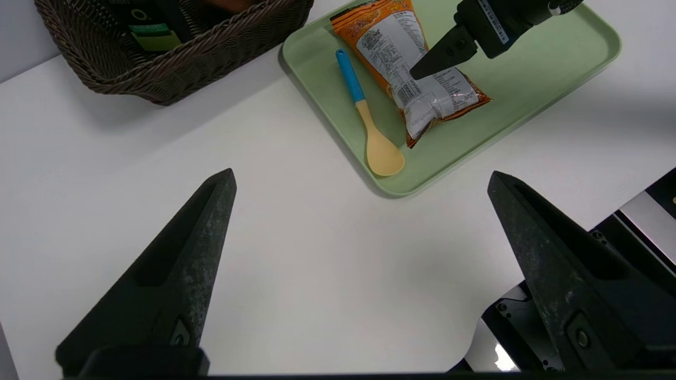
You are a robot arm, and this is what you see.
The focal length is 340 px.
Input: How far off is pixel [60, 211] from whoever took this picture?
Options: 403 millimetres | 633 millimetres
Output: 403 millimetres
Input: what depth is pixel [229, 261] at
Options: 711 millimetres | 201 millimetres | 378 millimetres | 107 millimetres
Output: 378 millimetres
Input: Who's closer to the camera, pixel [28, 353] or pixel [99, 334]?
Options: pixel [99, 334] | pixel [28, 353]
Output: pixel [99, 334]
Input: What's the length of the vector from pixel [60, 211] to pixel [152, 110]?
Options: 16 millimetres | 34 millimetres | 75 millimetres | 163 millimetres
Output: 163 millimetres
